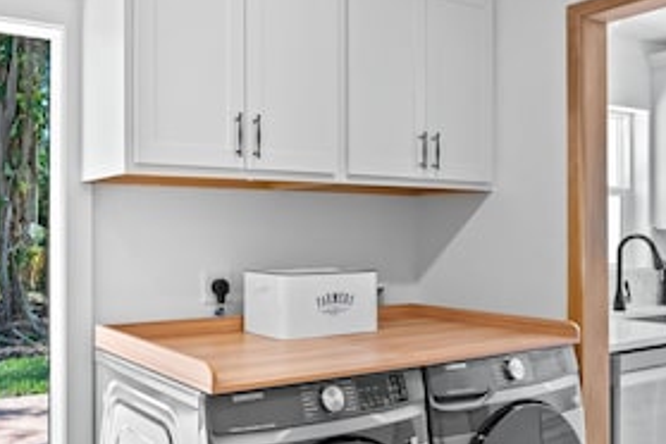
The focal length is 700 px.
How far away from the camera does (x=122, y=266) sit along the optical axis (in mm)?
2244

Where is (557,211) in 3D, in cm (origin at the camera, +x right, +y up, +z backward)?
(77, 4, -269)

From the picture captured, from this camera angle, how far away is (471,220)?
2.95 meters

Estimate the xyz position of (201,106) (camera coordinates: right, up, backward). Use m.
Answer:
(-0.40, 0.34, -2.04)

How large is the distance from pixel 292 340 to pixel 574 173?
1.16m

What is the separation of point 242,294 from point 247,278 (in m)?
0.13

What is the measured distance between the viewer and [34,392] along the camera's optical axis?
2.27 meters

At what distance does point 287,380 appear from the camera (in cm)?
173

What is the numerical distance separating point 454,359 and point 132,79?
4.00ft

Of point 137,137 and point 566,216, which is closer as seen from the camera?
point 137,137

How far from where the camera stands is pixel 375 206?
2999 mm

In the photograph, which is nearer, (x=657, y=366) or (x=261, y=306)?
(x=261, y=306)

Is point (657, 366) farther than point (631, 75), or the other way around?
point (631, 75)

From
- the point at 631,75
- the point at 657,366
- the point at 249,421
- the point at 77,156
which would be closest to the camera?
the point at 249,421

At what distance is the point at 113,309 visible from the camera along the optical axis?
222 cm

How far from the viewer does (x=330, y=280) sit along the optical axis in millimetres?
2385

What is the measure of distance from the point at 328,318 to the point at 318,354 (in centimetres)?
37

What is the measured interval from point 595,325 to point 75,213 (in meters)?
1.85

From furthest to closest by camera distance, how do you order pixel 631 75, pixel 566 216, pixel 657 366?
1. pixel 631 75
2. pixel 657 366
3. pixel 566 216

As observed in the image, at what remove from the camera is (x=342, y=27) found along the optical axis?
7.83 feet

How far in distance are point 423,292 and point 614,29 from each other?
6.43 feet

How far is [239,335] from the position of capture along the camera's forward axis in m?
2.38

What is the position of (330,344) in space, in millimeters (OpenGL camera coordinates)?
(-22, -384, -2197)
